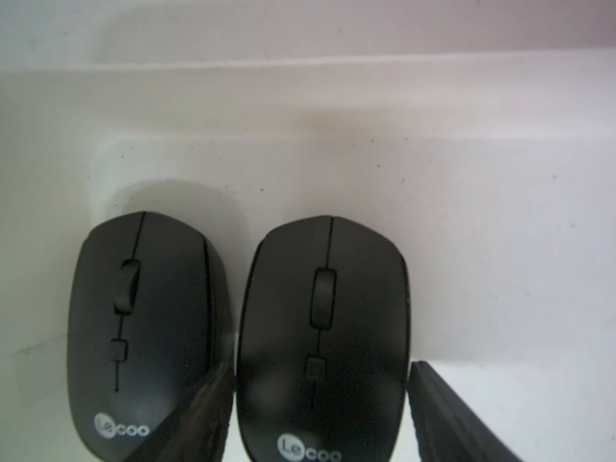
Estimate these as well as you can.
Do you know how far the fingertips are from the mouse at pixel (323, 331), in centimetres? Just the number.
2.4
